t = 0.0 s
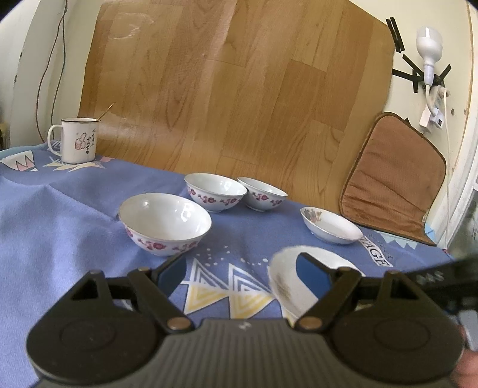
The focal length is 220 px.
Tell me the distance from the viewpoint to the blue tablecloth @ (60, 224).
7.0 in
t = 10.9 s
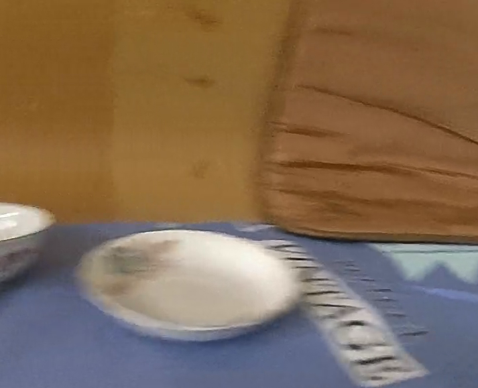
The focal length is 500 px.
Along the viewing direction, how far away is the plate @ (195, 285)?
11.6 in
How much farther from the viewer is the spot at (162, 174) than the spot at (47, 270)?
5.6 in
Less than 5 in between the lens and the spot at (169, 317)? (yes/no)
No
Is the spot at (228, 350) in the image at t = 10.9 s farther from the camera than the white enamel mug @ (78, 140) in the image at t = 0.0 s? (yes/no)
No
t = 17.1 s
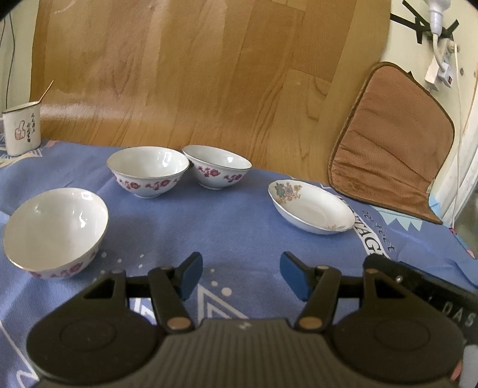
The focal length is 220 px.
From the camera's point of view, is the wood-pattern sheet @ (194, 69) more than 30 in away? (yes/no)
No
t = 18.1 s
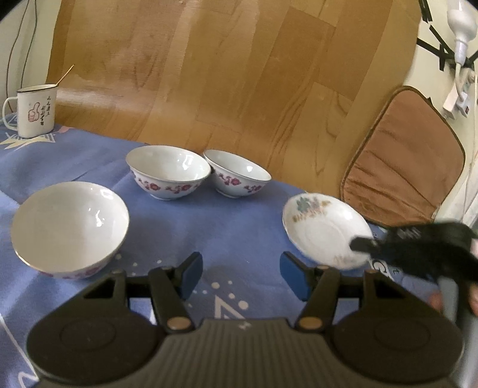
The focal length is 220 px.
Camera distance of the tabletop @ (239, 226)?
9.2 in
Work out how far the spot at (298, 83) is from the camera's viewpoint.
13.7 in
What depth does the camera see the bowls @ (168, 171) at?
9.9 in
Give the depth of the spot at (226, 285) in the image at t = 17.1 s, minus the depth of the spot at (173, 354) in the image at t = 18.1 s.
4.6 in
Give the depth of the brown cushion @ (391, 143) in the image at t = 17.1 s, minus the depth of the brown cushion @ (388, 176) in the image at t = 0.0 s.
-4.0 in
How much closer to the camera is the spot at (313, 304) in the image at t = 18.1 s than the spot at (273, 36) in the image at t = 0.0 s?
12.6 in
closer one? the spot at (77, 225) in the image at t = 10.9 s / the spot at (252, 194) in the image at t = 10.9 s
The spot at (77, 225) in the image at t = 10.9 s
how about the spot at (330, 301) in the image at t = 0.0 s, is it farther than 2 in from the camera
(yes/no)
Yes
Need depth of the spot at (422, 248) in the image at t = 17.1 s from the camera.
10.6 in
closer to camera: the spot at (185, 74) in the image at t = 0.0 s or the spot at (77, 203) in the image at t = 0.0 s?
The spot at (77, 203) in the image at t = 0.0 s
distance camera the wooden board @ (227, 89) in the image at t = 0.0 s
17.5 in
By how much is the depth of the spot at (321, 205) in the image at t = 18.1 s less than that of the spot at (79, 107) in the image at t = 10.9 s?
3.7 in
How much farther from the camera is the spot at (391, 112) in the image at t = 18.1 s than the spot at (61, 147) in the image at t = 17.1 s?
2.6 in
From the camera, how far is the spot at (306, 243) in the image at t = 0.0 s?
12.0 in
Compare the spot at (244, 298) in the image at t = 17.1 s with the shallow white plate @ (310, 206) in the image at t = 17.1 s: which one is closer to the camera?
The spot at (244, 298) in the image at t = 17.1 s
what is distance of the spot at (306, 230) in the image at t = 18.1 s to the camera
10.5 in
